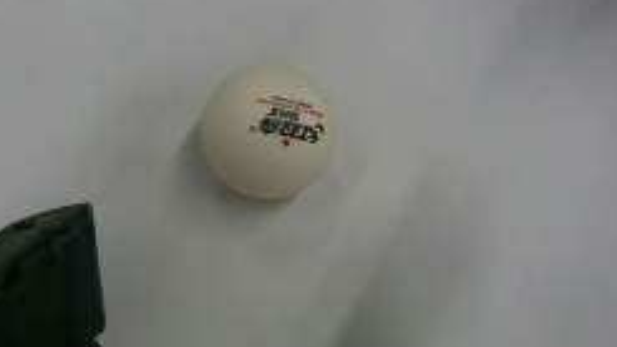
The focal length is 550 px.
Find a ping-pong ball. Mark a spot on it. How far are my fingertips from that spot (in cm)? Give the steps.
Where the fingertips would meet: pixel (364, 242), depth ≈ 11.4 cm
Ping-pong ball: pixel (268, 132), depth ≈ 14.6 cm
Ahead = object depth − fingertip depth = 14.6 − 11.4 = 3.2 cm
Right of the fingertips ≈ -2.3 cm
Down from the fingertips ≈ -2.7 cm
Distance = √(ahead² + right² + down²) = √(3.2² + (-2.3)² + (-2.7)²) = 4.8 cm
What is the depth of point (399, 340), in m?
0.171
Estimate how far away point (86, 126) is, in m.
0.183
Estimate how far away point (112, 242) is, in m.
0.173
